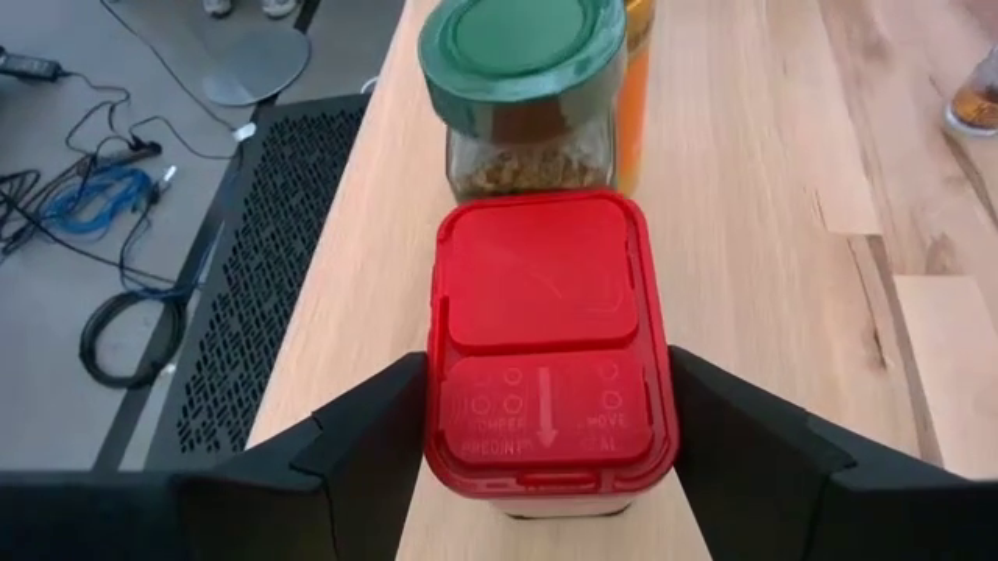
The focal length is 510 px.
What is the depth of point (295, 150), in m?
0.738
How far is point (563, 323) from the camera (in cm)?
9.9
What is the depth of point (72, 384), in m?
1.327
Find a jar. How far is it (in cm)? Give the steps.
Location: (521, 56)
Edges: (431, 100), (615, 100)
Span in the image = 615 - 431 = 184 px
Physical span ≈ 3.8 cm
Depth = focal length * physical span / span in the image = 510 * 3.8 / 184 = 10.5 cm
